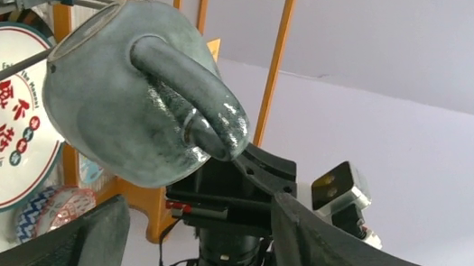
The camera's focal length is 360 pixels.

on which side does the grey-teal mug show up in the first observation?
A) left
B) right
A
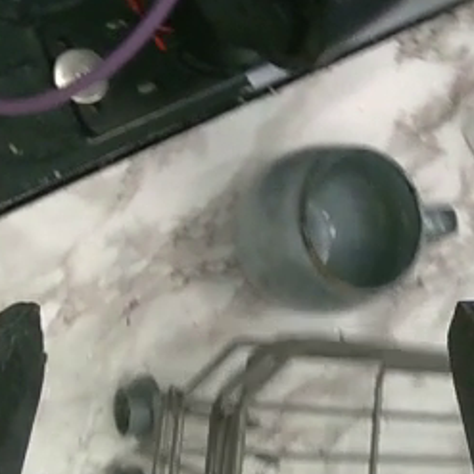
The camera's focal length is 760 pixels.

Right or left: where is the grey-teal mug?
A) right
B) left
A
